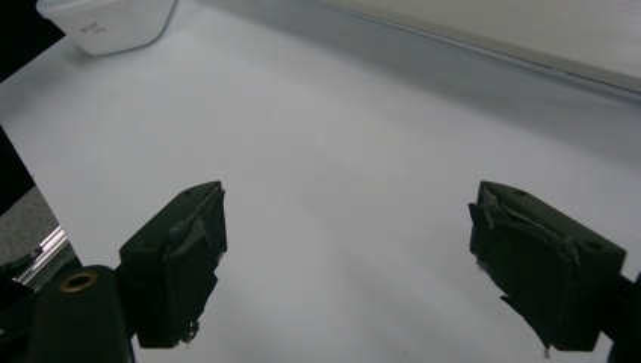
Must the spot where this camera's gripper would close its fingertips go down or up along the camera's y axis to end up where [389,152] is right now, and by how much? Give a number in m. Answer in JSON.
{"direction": "up", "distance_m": 0.028}

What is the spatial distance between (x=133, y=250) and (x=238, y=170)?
0.181 metres

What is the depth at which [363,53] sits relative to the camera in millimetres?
264

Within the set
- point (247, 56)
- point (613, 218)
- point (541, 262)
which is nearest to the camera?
point (541, 262)

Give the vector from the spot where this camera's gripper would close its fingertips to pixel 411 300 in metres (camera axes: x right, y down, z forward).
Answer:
(0.039, 0.053, 0.058)

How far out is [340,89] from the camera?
25.3cm

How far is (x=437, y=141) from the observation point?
0.209 m

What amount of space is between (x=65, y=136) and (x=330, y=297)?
0.306 meters

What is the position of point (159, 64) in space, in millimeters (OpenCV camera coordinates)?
(-163, -121, 334)

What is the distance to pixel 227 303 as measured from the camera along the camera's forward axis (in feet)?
0.642

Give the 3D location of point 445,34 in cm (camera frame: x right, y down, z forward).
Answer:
(9.2, -10.9, 23.9)

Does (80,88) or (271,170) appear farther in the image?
(80,88)

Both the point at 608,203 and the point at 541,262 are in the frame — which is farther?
the point at 608,203

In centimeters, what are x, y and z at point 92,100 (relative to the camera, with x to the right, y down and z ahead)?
(-23.2, -8.4, 33.3)

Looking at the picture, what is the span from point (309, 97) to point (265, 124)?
4.0 cm

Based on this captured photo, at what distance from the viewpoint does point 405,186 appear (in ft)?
0.658

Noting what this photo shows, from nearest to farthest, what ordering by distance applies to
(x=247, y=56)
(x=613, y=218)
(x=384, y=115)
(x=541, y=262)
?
(x=541, y=262)
(x=613, y=218)
(x=384, y=115)
(x=247, y=56)

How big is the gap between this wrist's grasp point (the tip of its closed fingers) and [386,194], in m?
0.095

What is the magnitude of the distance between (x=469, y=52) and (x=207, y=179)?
0.213 m

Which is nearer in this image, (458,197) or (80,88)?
(458,197)

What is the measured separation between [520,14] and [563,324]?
0.751 feet

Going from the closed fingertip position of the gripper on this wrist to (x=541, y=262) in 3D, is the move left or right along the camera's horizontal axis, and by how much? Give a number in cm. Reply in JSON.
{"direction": "right", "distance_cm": 3.9}

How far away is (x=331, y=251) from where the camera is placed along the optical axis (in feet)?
0.637

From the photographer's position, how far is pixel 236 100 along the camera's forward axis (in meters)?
0.278

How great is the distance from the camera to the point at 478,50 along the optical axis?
0.754ft

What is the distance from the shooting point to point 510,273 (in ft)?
0.264

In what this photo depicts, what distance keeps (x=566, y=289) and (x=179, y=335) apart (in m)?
0.080
